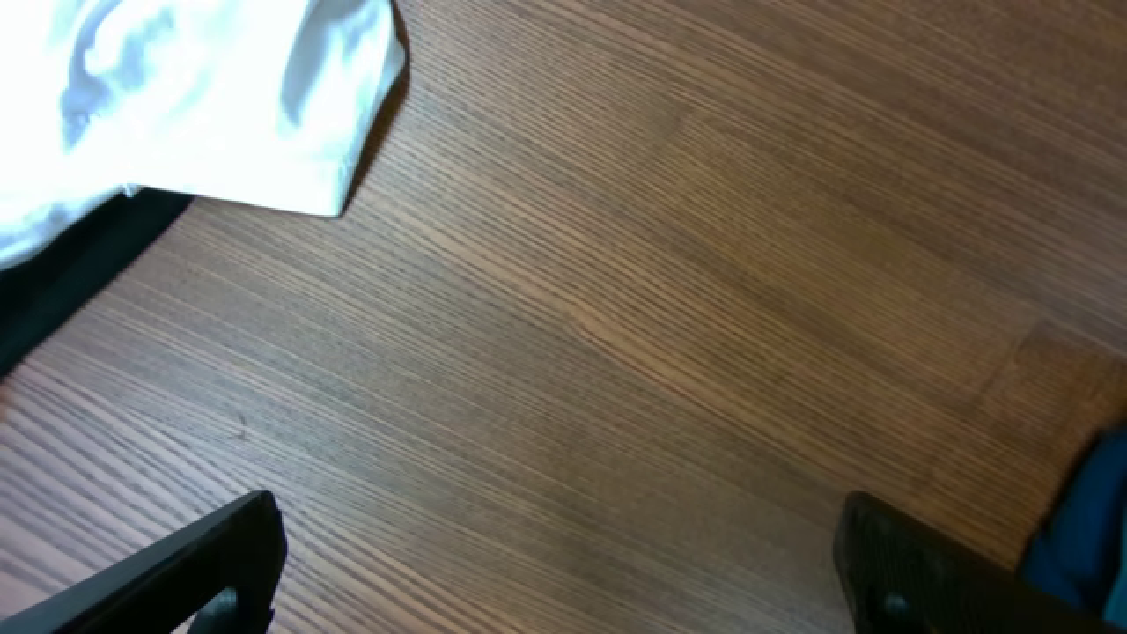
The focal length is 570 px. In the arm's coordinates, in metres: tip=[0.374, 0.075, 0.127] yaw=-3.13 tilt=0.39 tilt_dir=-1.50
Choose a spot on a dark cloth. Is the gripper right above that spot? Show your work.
Dark cloth: at (60, 279)
Where the gripper would land: (568, 378)
Error right in the picture ≈ -0.203 m
Error up in the picture ≈ 0.038 m
Picture right, in the arm's axes = (cos(yaw), sin(yaw)) = (cos(-3.13), sin(-3.13)) = (-1.000, -0.012)
Picture up, in the arm's axes = (-sin(yaw), cos(yaw)) = (0.012, -1.000)
Move = error right × picture right + error up × picture up = -0.203 × (-1.000, -0.012) + 0.038 × (0.012, -1.000) = (0.203, -0.036) m
Goal = tip + move = (0.374, 0.075) + (0.203, -0.036) = (0.577, 0.039) m
Distance to move = √(0.203² + (-0.036)²) = 0.206 m
Lined up (within 0.02 m)? 0.206 ≥ 0.02, so no
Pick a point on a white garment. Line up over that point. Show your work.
White garment: at (205, 97)
Where the gripper would land: (568, 378)
Error right in the picture ≈ -0.129 m
Error up in the picture ≈ 0.103 m
Picture right, in the arm's axes = (cos(yaw), sin(yaw)) = (cos(-3.13), sin(-3.13)) = (-1.000, -0.012)
Picture up, in the arm's axes = (-sin(yaw), cos(yaw)) = (0.012, -1.000)
Move = error right × picture right + error up × picture up = -0.129 × (-1.000, -0.012) + 0.103 × (0.012, -1.000) = (0.130, -0.101) m
Goal = tip + move = (0.374, 0.075) + (0.130, -0.101) = (0.504, -0.026) m
Distance to move = √(0.130² + (-0.101)²) = 0.165 m
Already lined up (within 0.02 m)? 0.165 ≥ 0.02, so no
